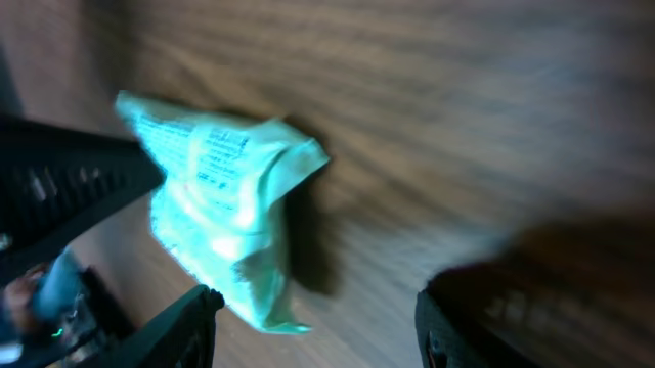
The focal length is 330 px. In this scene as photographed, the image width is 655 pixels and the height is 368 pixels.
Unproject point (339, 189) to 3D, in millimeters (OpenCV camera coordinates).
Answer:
(5, 2, 103)

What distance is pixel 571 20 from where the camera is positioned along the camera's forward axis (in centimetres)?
5.6

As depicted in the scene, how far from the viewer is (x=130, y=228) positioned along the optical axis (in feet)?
0.879

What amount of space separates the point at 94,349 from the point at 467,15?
1.629 feet

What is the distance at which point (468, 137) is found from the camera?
2.88 inches

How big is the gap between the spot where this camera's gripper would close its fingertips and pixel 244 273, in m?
0.030

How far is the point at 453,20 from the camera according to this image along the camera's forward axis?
0.067 metres

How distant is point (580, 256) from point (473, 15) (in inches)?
2.07

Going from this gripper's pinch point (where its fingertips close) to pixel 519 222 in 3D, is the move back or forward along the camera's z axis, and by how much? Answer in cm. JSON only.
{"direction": "back", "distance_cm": 2.3}

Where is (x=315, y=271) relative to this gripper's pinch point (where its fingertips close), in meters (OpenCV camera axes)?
(-0.003, -0.002, 0.030)

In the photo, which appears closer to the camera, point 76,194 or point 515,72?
point 515,72

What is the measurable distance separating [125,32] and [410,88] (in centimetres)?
15.6

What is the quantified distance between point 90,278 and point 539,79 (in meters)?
0.552

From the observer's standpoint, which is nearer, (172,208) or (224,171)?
(224,171)

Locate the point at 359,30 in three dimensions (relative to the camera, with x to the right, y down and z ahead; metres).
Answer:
(0.009, -0.038, 0.082)

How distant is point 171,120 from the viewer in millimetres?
132

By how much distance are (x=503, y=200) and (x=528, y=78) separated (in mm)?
26

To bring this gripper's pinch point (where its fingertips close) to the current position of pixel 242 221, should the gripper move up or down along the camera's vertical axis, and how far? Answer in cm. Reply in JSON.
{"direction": "up", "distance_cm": 2.3}

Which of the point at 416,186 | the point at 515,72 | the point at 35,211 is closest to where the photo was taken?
the point at 515,72

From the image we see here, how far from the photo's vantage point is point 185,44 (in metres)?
0.132

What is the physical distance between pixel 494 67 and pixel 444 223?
38 millimetres

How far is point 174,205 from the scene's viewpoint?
14.4 centimetres

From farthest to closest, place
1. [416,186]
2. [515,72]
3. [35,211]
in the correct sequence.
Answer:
[35,211]
[416,186]
[515,72]

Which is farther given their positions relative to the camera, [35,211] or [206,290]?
[35,211]

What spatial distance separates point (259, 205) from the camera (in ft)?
0.321

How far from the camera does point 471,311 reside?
0.086 m

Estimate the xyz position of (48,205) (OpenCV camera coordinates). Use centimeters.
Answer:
(-11.2, 1.0, 13.3)
